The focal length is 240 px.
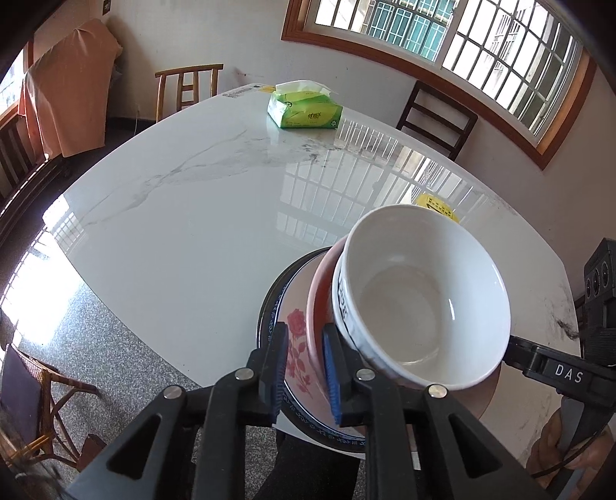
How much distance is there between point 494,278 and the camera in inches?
4.66

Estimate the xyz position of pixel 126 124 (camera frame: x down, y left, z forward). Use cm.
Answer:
(-128.3, 161.1, 138.1)

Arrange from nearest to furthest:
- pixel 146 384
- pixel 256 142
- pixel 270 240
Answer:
1. pixel 270 240
2. pixel 256 142
3. pixel 146 384

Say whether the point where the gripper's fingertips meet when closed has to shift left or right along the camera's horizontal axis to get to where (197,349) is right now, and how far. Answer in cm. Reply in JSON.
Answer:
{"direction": "left", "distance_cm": 9.2}

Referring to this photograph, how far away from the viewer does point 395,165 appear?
404 millimetres

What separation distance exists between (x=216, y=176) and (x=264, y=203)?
0.286 ft

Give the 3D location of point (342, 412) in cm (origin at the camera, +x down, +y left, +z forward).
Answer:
(4.6, -1.2, 6.3)

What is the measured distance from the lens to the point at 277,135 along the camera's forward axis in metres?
0.380

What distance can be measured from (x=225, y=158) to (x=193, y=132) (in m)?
0.126

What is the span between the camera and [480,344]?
4.42 inches

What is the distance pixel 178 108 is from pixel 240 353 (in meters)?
1.433

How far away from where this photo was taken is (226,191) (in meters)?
0.281

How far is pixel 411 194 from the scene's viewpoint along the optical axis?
0.360 m

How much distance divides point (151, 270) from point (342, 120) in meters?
0.507

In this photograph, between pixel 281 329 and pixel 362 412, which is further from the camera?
pixel 281 329

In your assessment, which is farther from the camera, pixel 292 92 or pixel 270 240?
pixel 292 92

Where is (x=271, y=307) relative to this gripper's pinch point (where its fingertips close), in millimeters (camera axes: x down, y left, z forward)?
(-2, 25, 48)

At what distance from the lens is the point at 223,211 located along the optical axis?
26.3 centimetres

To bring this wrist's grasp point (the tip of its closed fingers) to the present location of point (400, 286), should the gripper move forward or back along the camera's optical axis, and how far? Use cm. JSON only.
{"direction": "forward", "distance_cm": 2.4}

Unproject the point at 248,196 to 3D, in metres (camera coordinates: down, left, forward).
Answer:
(-0.088, 0.070, 0.284)

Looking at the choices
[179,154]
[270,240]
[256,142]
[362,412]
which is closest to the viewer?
[362,412]

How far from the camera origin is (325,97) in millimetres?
384

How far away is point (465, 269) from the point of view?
0.452 ft

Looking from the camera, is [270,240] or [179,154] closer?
[270,240]

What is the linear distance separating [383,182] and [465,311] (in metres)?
0.282

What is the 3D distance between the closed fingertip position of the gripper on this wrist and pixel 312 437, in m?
0.083

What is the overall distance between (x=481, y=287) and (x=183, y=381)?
905 millimetres
